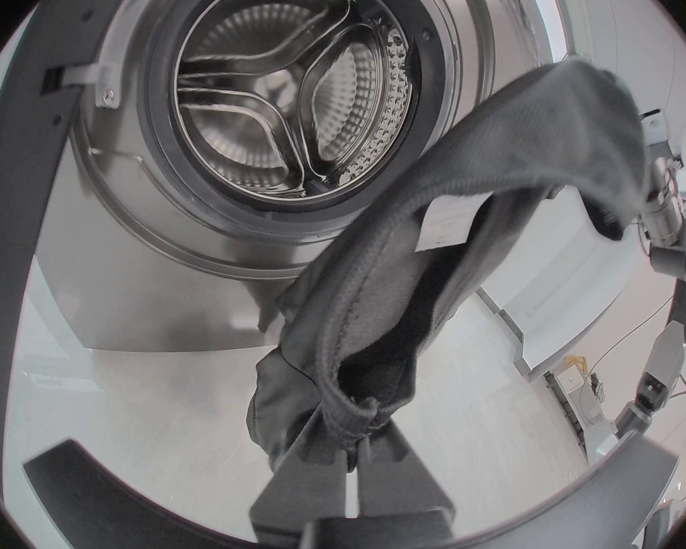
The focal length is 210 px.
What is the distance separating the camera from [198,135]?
312 millimetres

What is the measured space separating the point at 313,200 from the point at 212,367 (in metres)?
0.366

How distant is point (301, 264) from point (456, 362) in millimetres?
901

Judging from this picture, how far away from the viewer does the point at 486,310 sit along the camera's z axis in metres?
1.881

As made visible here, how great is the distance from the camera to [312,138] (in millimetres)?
424

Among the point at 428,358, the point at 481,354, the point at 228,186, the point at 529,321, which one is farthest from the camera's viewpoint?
the point at 529,321

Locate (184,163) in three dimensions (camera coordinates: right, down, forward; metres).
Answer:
(-0.142, -0.099, 0.142)

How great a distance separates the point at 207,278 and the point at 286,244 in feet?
0.362

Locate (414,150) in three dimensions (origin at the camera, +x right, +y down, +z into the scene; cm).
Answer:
(9.5, -16.8, 24.2)

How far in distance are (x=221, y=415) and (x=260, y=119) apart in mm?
575

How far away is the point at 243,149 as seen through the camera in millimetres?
378

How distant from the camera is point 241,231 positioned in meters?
0.215

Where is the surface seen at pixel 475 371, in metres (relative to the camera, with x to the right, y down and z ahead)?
(0.672, 0.492, 0.866)

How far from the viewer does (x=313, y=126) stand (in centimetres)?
40.2

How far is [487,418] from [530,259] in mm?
1848

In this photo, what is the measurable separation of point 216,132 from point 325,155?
0.869 ft

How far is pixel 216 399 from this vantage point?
30.5 centimetres

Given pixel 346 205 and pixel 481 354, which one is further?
pixel 481 354

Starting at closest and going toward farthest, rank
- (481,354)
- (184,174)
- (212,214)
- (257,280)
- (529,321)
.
(184,174) < (212,214) < (257,280) < (481,354) < (529,321)

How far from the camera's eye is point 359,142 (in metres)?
0.471

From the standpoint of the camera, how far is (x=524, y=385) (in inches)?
43.17

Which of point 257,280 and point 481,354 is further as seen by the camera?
point 481,354
